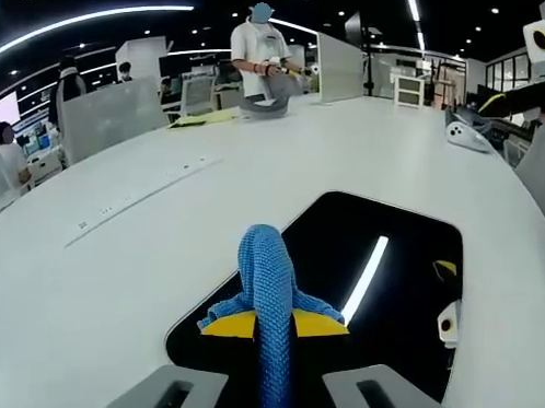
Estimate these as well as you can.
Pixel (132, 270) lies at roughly 0.17m from the camera.
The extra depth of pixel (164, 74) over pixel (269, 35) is 1.80m.
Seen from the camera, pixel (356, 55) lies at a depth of 1.24m.
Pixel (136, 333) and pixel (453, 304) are 0.22m apart.
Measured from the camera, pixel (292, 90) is 1.58m away.
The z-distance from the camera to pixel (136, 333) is 0.12m.
